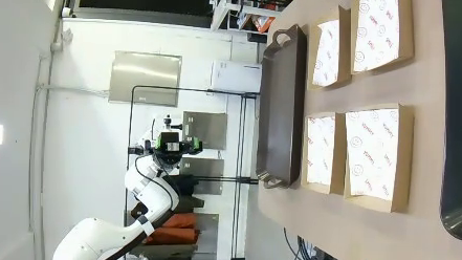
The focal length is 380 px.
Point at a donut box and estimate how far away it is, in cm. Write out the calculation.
Location: (324, 148)
Edges: (321, 193), (327, 112)
Span in the image = sqrt((327 - 321)^2 + (193 - 112)^2) = 81 px
True span: about 14.8 cm
Distance = focal length * true span / span in the image = 380 * 14.8 / 81 = 69.4 cm
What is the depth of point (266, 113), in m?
1.105
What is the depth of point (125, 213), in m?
4.077
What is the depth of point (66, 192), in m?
3.910
